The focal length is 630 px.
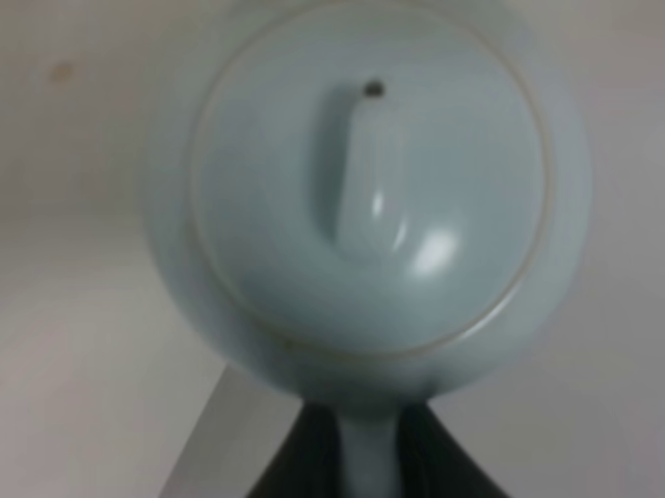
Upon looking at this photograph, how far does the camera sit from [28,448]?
1.008 feet

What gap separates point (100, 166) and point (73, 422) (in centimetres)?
15.5

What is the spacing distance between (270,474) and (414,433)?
24 millimetres

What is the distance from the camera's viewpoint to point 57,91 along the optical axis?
19.9 cm

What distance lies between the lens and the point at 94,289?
0.270m

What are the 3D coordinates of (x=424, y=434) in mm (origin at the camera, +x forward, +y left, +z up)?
(99, -14, -29)

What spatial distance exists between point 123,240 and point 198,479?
23.8 centimetres

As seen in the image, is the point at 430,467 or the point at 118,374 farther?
the point at 118,374

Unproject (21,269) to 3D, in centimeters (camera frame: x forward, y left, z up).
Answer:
(23.3, 11.4, -0.7)

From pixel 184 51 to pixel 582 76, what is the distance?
188 mm

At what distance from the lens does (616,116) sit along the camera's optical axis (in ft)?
0.979

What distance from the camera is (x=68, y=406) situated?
1.015ft

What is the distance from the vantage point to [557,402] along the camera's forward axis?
34.2 cm

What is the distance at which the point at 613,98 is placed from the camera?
0.298 m

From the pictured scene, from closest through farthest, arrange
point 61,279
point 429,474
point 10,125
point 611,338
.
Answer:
point 429,474 < point 10,125 < point 61,279 < point 611,338

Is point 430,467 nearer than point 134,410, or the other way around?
point 430,467

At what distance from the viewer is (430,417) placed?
0.349 ft
